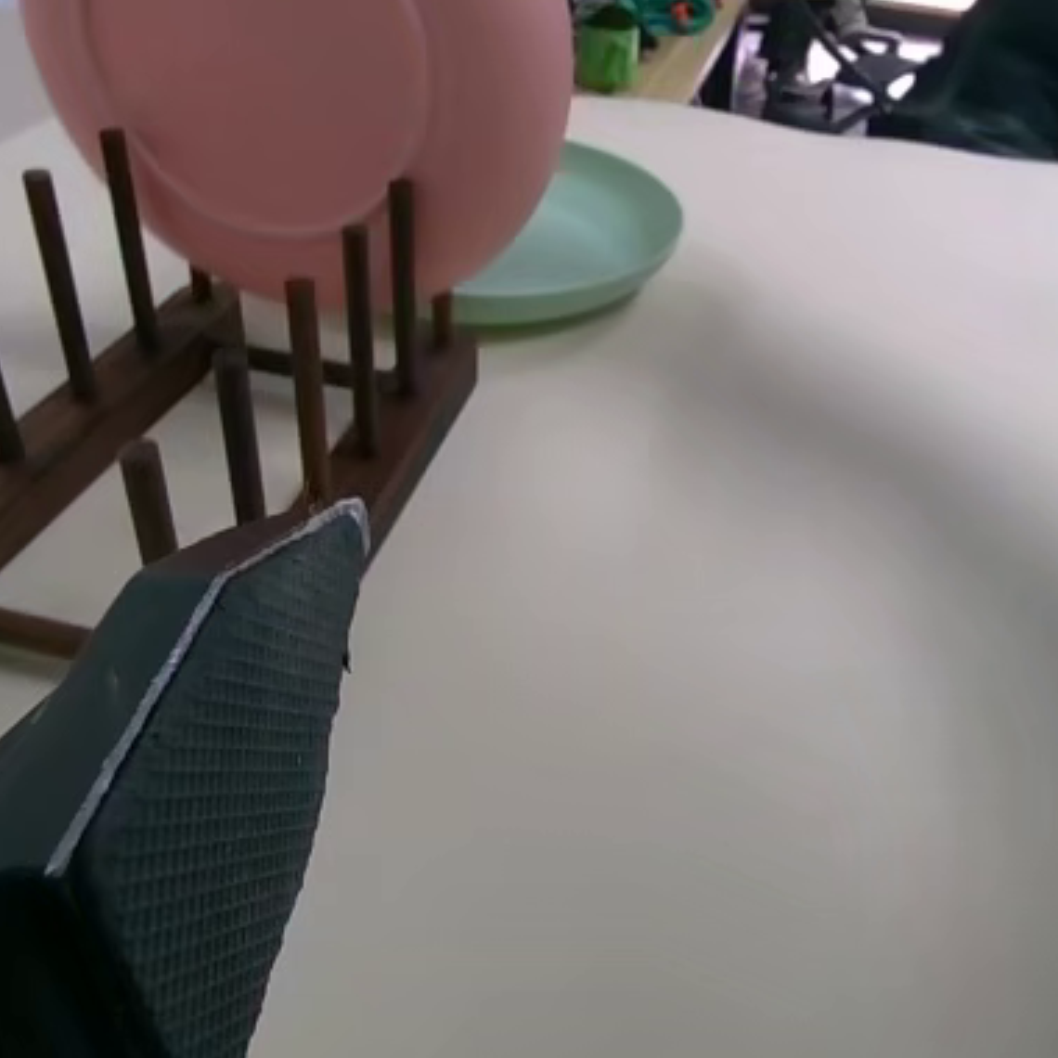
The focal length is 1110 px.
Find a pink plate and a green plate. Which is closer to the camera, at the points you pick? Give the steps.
Pink plate: at (310, 12), depth: about 31.9 cm
Green plate: at (602, 229), depth: about 54.8 cm
Comparison: 31.9 < 54.8
Answer: pink plate
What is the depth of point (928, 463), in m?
0.399
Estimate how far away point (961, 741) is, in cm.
28.8
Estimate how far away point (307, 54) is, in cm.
32.7
